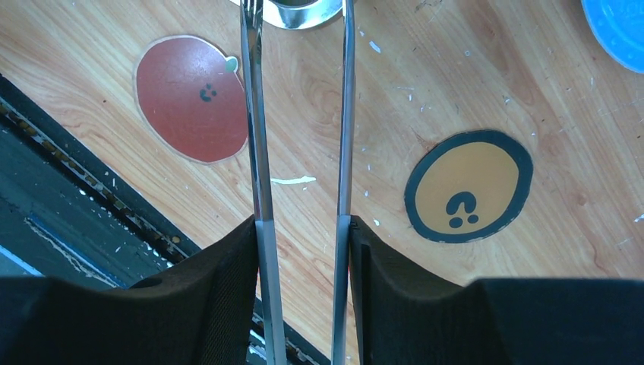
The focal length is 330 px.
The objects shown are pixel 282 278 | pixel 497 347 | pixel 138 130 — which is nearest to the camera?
pixel 497 347

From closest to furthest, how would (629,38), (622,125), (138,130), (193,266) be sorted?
(193,266) → (629,38) → (622,125) → (138,130)

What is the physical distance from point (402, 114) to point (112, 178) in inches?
9.68

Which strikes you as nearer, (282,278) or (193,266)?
(193,266)

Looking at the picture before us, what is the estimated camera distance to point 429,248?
25.6 centimetres

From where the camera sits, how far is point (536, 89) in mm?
195

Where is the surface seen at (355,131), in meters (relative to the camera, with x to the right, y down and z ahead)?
(0.024, -0.033, 0.220)

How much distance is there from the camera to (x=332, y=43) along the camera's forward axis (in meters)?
0.197

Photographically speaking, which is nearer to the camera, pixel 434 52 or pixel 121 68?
pixel 434 52

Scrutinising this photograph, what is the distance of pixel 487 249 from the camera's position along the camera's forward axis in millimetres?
250

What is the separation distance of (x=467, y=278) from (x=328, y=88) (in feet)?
0.620

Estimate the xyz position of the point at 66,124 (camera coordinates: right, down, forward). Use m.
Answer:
(-0.190, -0.042, 0.243)

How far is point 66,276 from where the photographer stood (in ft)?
1.023

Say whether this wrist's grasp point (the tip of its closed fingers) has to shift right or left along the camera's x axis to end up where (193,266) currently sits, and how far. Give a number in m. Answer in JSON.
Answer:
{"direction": "left", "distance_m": 0.027}

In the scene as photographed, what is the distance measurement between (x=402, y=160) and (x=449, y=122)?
0.128ft

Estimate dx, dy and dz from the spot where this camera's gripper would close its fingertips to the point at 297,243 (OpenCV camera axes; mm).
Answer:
(-12, 32, 119)

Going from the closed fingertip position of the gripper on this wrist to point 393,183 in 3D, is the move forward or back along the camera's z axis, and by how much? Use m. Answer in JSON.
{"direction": "forward", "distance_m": 0.085}

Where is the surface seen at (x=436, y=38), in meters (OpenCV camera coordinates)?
(0.068, -0.083, 0.189)

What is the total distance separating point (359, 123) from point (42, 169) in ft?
0.853

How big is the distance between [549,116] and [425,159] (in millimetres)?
78

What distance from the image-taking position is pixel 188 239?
29.0 centimetres

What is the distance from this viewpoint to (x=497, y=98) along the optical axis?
200mm

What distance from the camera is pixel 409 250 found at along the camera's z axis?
25.9 cm

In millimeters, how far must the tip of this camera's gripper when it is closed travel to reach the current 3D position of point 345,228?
25

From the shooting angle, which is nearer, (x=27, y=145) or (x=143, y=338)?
(x=143, y=338)

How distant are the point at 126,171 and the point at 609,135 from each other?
338 millimetres

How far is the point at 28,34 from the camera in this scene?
0.216 meters
